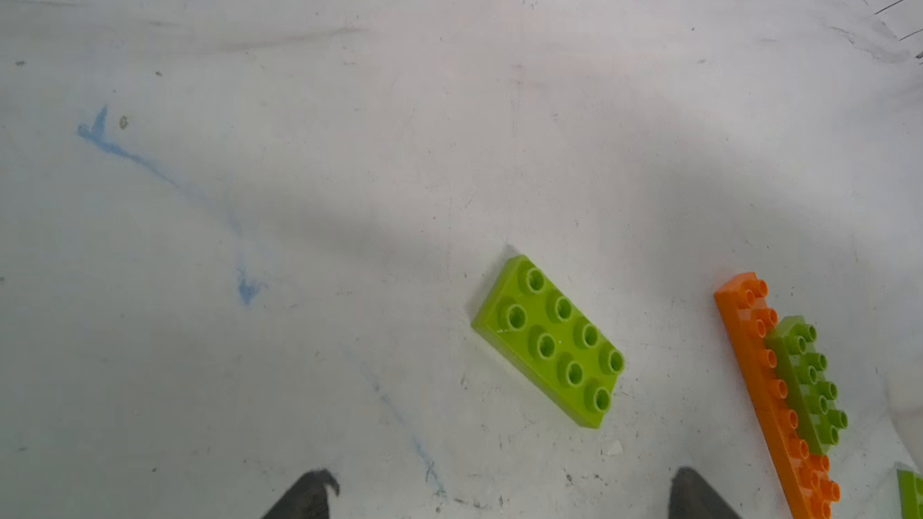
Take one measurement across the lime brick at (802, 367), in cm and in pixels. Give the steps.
True span ≈ 7.2 cm
Opposite edges: (784, 318), (832, 448)
Span in the image = sqrt((832 - 784)^2 + (448 - 318)^2) = 139 px
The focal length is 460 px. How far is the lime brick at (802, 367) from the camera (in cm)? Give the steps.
Depth = focal length * true span / span in the image = 460 * 7.2 / 139 = 23.8 cm
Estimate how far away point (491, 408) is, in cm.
16.6
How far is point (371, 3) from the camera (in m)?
0.174
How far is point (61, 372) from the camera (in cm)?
10.6
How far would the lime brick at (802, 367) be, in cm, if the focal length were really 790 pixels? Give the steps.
Depth = focal length * true span / span in the image = 790 * 7.2 / 139 = 40.9 cm
